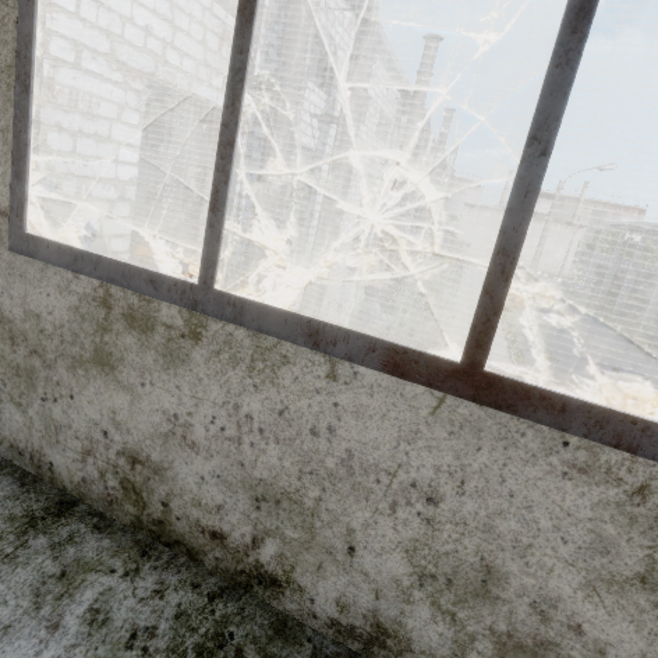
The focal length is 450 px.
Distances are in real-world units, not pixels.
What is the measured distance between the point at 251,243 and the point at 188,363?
7206 millimetres

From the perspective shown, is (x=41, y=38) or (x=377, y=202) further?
(x=377, y=202)

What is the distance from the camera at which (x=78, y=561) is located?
1.34 m

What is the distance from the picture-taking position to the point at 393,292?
1203 inches

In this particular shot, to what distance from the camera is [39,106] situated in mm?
1288

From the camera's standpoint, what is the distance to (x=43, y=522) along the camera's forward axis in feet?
4.70

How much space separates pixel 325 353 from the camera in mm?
1148

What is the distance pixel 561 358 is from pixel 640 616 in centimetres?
2524

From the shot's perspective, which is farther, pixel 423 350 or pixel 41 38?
pixel 41 38

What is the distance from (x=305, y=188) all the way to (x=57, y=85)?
28.7ft

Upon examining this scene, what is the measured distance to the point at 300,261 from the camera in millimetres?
13751

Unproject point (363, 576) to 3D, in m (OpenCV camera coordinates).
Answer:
(0.08, 0.65, 1.26)

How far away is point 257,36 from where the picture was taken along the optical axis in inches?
40.9

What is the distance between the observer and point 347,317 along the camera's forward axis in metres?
22.7

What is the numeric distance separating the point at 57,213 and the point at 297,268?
895cm

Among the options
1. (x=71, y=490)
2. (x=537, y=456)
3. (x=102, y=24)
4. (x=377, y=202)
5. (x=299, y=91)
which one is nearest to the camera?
(x=537, y=456)

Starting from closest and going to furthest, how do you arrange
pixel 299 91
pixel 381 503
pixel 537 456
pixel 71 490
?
1. pixel 537 456
2. pixel 381 503
3. pixel 71 490
4. pixel 299 91

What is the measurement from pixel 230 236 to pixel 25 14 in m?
8.14

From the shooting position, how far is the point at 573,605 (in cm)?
111

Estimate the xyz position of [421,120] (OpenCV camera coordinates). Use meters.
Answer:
(4.40, -10.07, 21.10)

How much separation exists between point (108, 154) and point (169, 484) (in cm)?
549

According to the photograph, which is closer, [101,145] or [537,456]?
[537,456]

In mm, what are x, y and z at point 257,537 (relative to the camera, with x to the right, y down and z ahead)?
(-215, 601, 1345)
